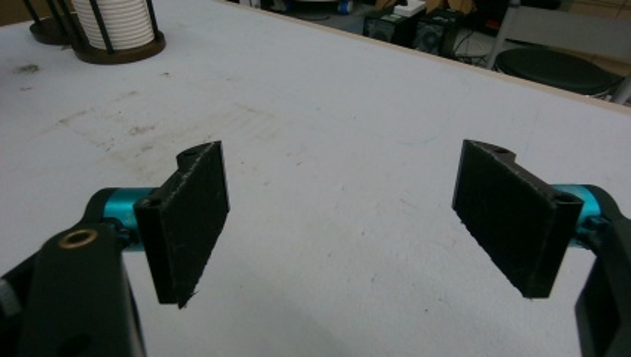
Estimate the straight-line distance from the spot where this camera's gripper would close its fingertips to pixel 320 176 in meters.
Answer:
0.135

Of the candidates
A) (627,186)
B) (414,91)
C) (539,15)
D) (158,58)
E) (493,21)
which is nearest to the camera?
(627,186)

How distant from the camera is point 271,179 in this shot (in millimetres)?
243

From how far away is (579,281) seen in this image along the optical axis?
187 mm

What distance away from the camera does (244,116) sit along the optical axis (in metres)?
0.307

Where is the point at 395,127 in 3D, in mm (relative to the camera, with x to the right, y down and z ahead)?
(74, -47, 301)

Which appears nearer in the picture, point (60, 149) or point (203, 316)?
point (203, 316)

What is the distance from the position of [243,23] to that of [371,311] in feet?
1.614

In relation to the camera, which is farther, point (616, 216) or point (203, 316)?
point (203, 316)

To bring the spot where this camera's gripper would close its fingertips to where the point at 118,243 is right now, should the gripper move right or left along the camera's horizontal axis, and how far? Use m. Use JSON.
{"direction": "left", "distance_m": 0.049}

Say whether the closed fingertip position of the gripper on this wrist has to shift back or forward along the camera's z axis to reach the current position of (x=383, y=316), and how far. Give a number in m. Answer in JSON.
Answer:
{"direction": "forward", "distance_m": 0.056}

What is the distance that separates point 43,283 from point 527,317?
205mm

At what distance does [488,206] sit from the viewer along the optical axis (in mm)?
93

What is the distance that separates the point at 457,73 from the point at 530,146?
0.148 meters

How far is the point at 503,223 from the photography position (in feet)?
0.283

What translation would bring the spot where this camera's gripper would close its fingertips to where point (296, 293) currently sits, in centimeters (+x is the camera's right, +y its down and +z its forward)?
(-1.9, 5.7, 6.4)

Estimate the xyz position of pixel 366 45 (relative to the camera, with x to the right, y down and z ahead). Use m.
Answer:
(0.073, -0.188, 0.457)

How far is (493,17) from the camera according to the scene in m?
2.310

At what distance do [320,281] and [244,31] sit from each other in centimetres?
42.5

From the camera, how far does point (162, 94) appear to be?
0.335 m

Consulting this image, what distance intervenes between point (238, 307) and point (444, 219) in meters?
0.143

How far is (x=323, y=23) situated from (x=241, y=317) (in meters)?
2.856

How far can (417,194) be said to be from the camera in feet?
0.776

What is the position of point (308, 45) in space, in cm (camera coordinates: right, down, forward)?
(-0.9, -18.5, 45.0)

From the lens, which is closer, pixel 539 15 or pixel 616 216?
pixel 616 216

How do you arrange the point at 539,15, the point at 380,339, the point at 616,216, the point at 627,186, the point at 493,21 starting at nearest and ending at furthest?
the point at 616,216 < the point at 380,339 < the point at 627,186 < the point at 539,15 < the point at 493,21

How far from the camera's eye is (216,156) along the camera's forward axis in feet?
0.349
